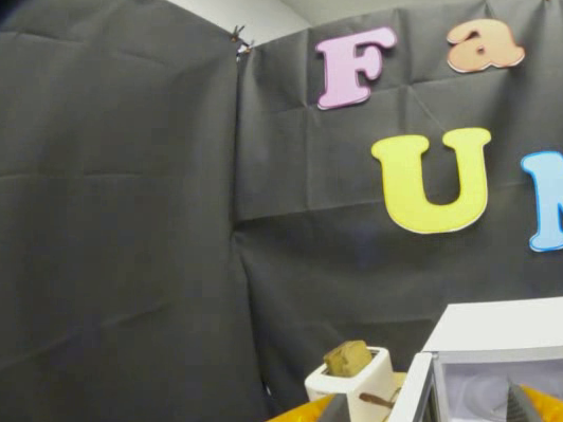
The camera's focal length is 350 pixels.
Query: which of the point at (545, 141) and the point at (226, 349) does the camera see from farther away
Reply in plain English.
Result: As for the point at (545, 141) and the point at (226, 349), the farther away is the point at (226, 349).
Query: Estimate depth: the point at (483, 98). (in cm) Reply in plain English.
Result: The z-distance from the camera to the point at (483, 98) is 84.5 centimeters.
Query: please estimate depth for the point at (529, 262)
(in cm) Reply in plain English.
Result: The point at (529, 262) appears at a camera distance of 73.3 centimeters.
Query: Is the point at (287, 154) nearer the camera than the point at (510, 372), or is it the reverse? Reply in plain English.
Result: The nearer to the camera, of the point at (287, 154) and the point at (510, 372), is the point at (510, 372).
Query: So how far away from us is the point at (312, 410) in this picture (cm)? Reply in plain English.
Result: The range from the camera to the point at (312, 410) is 12.0 centimeters.
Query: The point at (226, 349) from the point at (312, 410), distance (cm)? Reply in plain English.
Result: In the real scene, the point at (226, 349) and the point at (312, 410) are separated by 96.7 centimeters, point to point.
